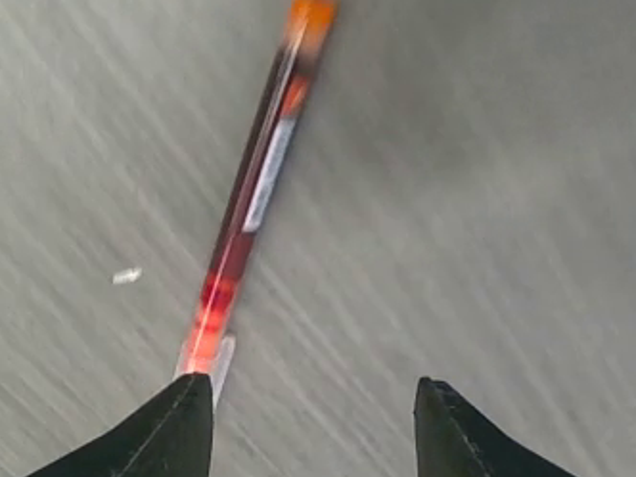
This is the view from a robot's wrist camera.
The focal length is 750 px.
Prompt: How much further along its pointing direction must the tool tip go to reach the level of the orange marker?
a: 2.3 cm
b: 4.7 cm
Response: b: 4.7 cm

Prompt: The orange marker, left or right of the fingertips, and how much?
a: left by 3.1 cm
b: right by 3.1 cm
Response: a: left by 3.1 cm

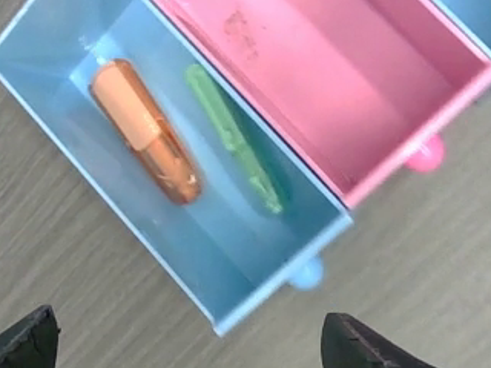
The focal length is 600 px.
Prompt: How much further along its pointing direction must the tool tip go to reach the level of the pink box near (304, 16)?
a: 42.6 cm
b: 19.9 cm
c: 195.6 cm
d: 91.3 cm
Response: b: 19.9 cm

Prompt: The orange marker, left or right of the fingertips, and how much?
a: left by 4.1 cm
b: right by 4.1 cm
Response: a: left by 4.1 cm

